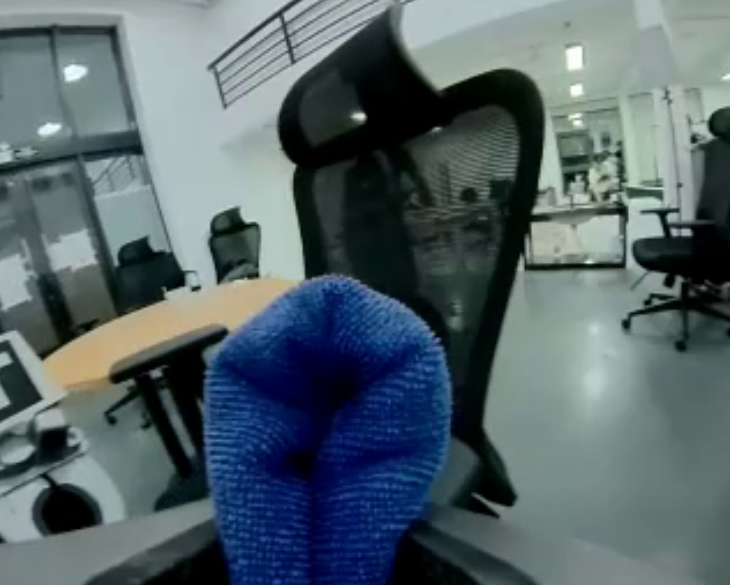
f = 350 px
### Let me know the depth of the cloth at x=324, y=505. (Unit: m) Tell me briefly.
Roughly 0.07 m.

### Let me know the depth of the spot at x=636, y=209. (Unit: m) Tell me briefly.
Roughly 2.71 m.

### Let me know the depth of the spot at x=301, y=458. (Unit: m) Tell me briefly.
Roughly 0.07 m.

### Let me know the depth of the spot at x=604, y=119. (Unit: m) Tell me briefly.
Roughly 3.85 m.

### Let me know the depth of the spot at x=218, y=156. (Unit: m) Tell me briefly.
Roughly 4.71 m.

